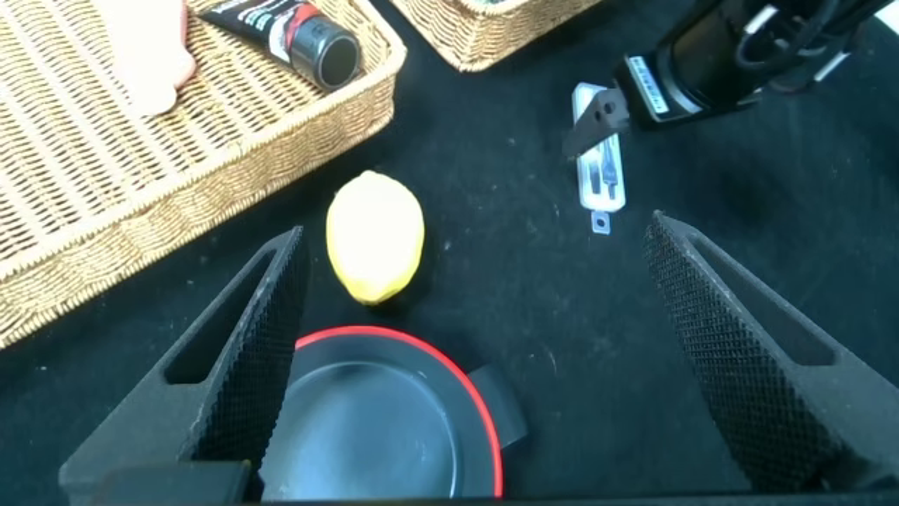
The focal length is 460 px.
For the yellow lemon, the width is 2.6 inches.
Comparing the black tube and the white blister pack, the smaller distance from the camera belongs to the black tube.
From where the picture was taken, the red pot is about 11.3 inches away.
